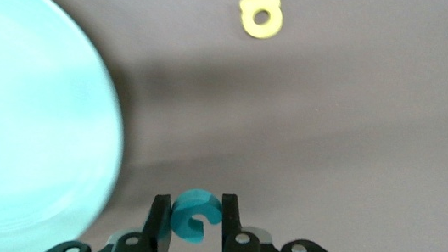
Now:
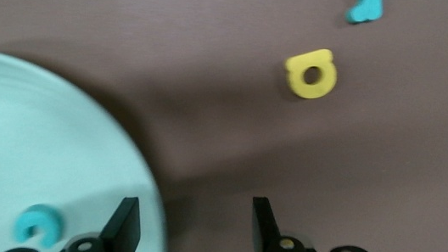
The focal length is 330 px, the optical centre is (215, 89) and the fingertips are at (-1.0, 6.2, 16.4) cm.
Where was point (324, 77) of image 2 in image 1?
[272, 20]
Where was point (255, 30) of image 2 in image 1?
out of view
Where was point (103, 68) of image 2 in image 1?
out of view
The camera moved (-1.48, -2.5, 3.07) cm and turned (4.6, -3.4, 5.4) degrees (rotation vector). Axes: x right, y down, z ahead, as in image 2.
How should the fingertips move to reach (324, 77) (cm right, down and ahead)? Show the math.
Match in image 1: (272, 20)
Lens distortion: small
Corrected for the turn = (272, 20) rotated by (-4.6, 3.4, -5.4) degrees = (286, 41)
Disparity in x = 286 - 324 = -38 px
Pixels from centre = 286 - 215 = 71 px
Depth = (focal length · move right - pixels from centre · move ahead) / disparity = (330 · (-1.48) - 71 · 3.07) / (-38) = (-488.4 - 217.97) / (-38) = -706.37 / (-38) = 18.6 cm
Right of the camera = (x - centre x) · depth / focal length = (324 - 215) · 18.6 / 330 = 6.1 cm
Down from the camera = (y - centre y) · depth / focal length = (77 - 89) · 18.6 / 330 = -0.7 cm
From the fingertips = (right, down, depth) - fingertips = (6.1, -0.7, 18.6) - (-1.0, 6.2, 16.4) = (7.1, -6.9, 2.2) cm
If I closed now, would that point be between the fingertips? no
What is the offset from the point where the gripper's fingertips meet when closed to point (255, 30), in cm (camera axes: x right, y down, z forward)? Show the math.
Match in image 1: out of view, so can't triangulate
Estimated depth ≈ 17.9 cm
Right of the camera = (x - centre x) · depth / focal length = (255 - 215) · 17.9 / 330 = 2.2 cm
Down from the camera = (y - centre y) · depth / focal length = (30 - 89) · 17.9 / 330 = -3.2 cm
From the fingertips = (right, down, depth) - fingertips = (2.2, -3.2, 17.9) - (-1.0, 6.2, 16.4) = (3.2, -9.4, 1.5) cm
If I closed now, would that point be between the fingertips? no
